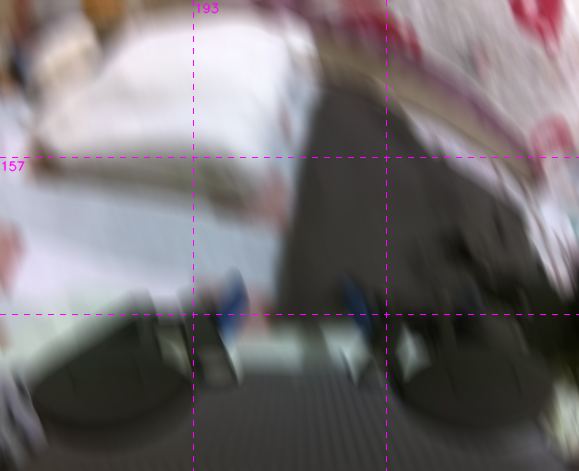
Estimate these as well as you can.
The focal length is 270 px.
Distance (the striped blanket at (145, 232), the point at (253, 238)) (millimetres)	90
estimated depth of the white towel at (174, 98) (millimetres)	184
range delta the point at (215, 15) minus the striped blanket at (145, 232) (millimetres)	106
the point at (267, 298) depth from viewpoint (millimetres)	203
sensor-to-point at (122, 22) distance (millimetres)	296
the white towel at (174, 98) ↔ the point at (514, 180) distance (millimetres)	920
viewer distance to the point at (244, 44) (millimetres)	255
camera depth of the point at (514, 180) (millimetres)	640
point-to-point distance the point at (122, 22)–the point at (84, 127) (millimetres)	325
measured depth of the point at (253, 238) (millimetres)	228
